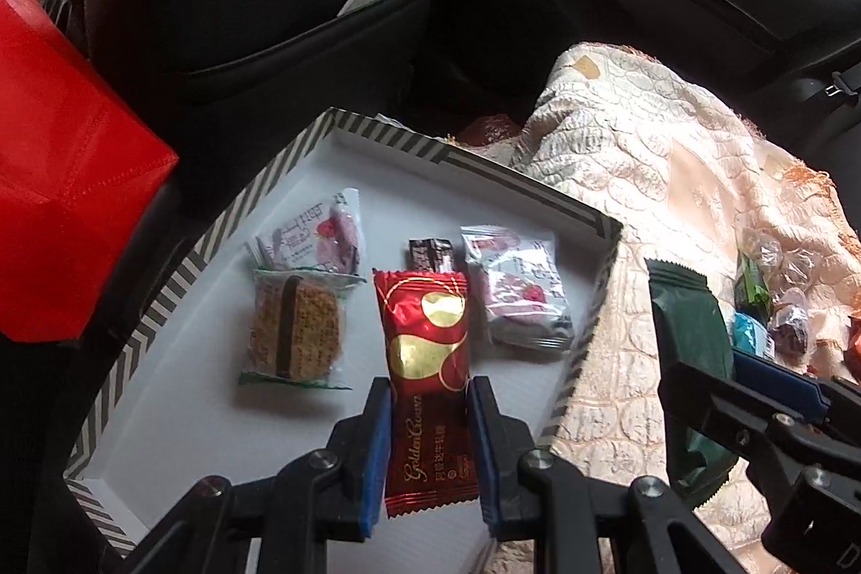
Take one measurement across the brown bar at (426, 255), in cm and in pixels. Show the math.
Real span ≈ 2.8 cm
Edges: (407, 255), (453, 255)
Apparent span = 453 − 407 = 46 px
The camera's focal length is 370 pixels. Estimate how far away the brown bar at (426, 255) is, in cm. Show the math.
Distance from the camera = focal length × real span / apparent span = 370 × 2.8 / 46 = 22.5 cm
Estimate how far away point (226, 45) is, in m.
0.17
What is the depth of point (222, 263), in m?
0.22
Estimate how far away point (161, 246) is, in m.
0.23
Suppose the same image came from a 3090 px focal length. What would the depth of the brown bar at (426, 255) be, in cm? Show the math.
Distance from the camera = focal length × real span / apparent span = 3090 × 2.8 / 46 = 188.1 cm
